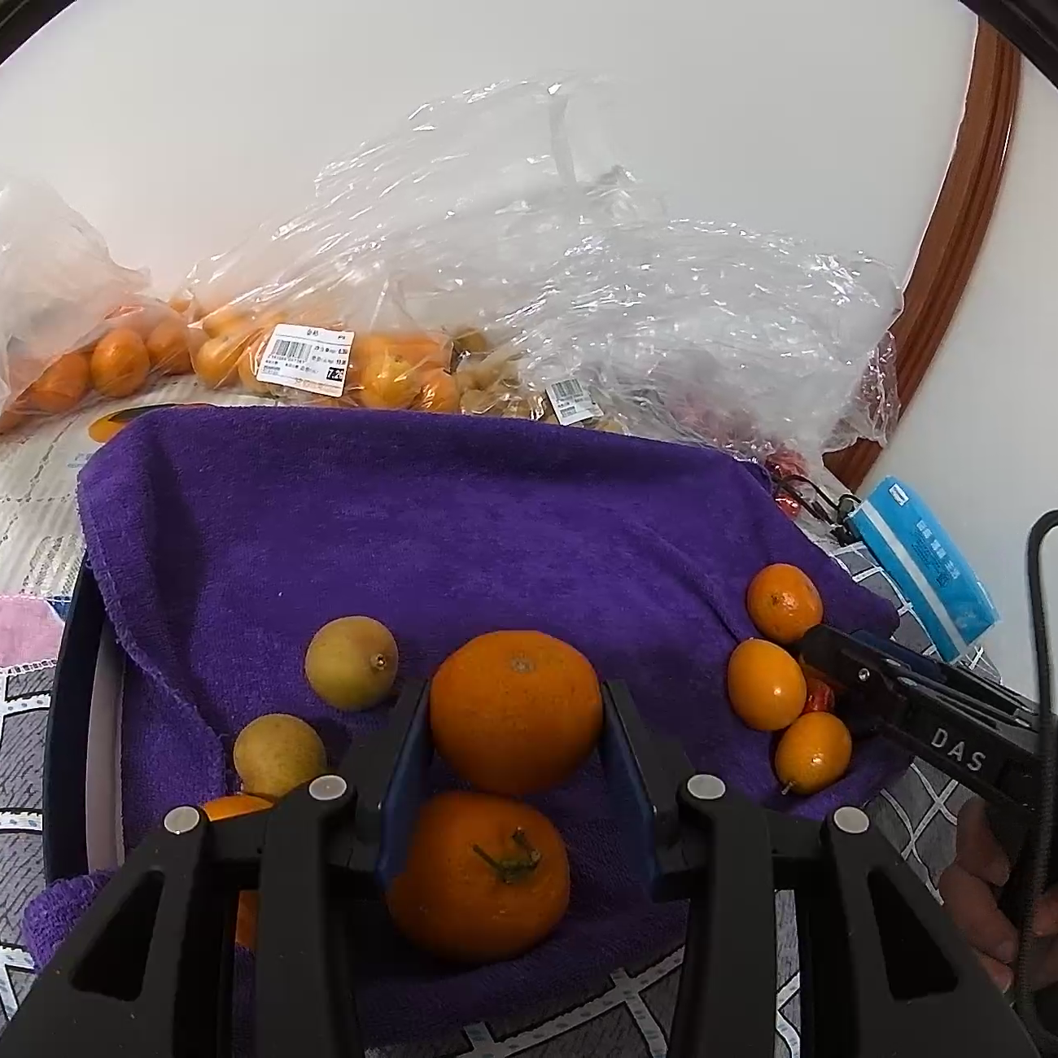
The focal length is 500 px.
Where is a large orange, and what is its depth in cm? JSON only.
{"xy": [517, 699], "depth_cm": 10.0}
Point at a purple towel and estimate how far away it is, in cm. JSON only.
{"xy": [232, 531], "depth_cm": 16.7}
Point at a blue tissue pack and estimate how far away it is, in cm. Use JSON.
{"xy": [897, 526], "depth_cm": 31.7}
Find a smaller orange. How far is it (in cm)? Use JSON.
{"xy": [766, 681], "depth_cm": 17.0}
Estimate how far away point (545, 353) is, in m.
0.28
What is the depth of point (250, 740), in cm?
10.2
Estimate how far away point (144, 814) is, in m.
0.09
